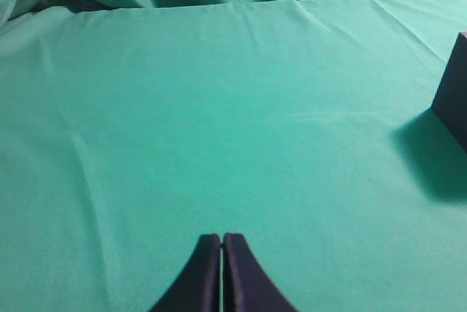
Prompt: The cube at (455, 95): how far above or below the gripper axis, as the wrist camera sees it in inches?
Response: up: 0.2 in

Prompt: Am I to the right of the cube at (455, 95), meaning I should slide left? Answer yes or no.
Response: no

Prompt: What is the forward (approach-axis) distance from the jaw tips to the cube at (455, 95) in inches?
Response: 9.9 in

